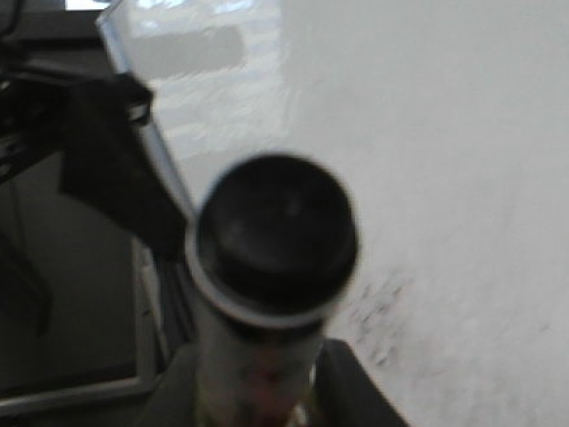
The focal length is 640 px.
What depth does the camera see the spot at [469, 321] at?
around 11.3 in
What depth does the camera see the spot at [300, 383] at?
around 3.4 in
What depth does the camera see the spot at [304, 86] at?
around 18.3 in
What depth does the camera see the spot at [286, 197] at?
around 2.6 in
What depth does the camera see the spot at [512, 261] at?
around 11.4 in
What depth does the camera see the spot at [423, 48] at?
around 15.5 in
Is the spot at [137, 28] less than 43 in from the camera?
yes
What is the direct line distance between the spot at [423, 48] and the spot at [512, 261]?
around 6.4 in
